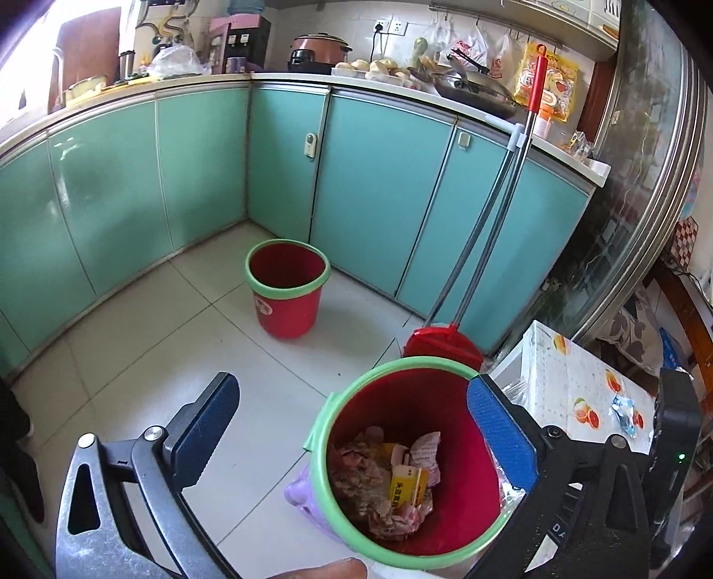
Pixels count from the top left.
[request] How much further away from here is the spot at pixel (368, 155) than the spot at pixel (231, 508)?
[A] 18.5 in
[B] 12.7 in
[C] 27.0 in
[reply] [B] 12.7 in
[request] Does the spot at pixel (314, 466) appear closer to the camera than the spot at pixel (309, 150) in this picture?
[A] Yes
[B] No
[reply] [A] Yes
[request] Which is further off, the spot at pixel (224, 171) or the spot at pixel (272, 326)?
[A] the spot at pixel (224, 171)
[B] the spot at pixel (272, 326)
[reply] [A] the spot at pixel (224, 171)
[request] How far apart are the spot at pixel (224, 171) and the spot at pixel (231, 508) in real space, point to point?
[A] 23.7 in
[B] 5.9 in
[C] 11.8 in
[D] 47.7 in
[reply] [D] 47.7 in
